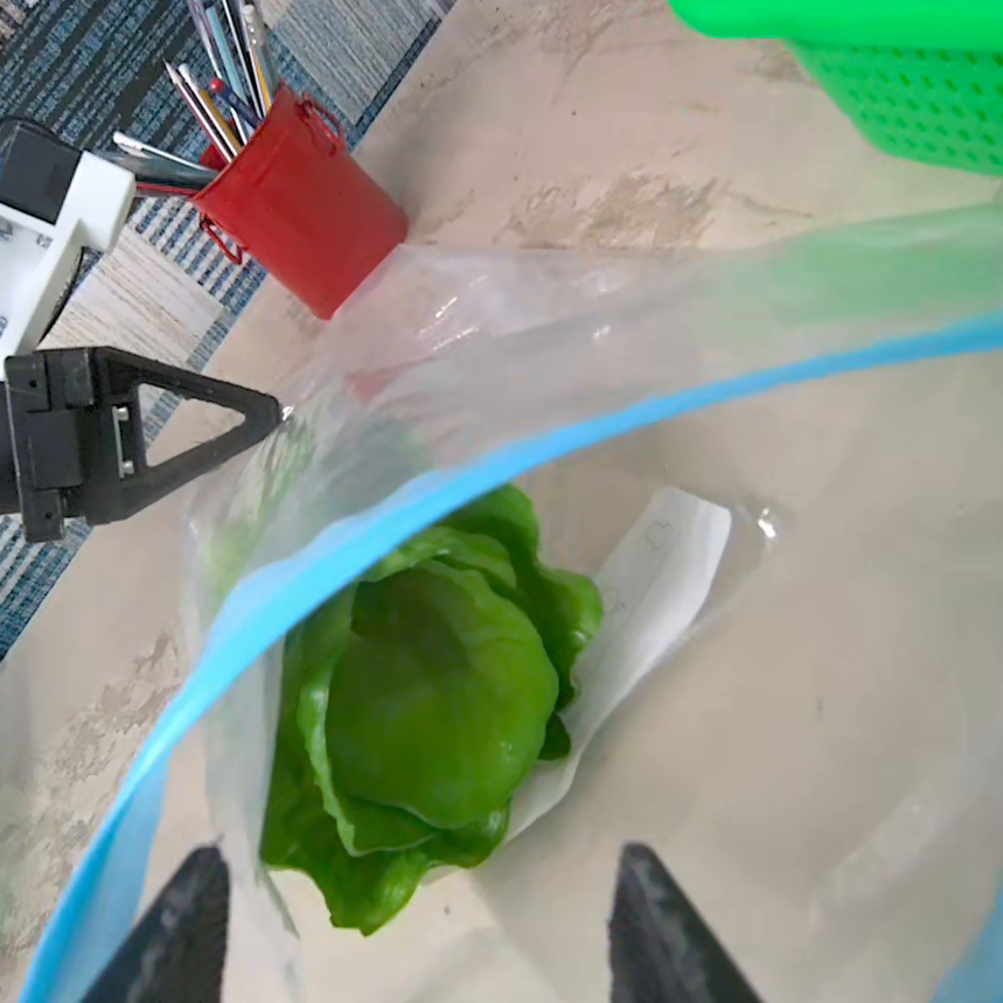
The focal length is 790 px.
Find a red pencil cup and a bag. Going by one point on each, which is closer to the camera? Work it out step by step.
Red pencil cup: at (305, 213), depth ≈ 48.8 cm
Bag: at (919, 690), depth ≈ 19.3 cm
Depths: 19.3 < 48.8
Closer to the camera: bag
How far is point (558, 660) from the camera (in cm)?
23.7
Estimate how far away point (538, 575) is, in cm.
22.8
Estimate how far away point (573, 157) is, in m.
0.436
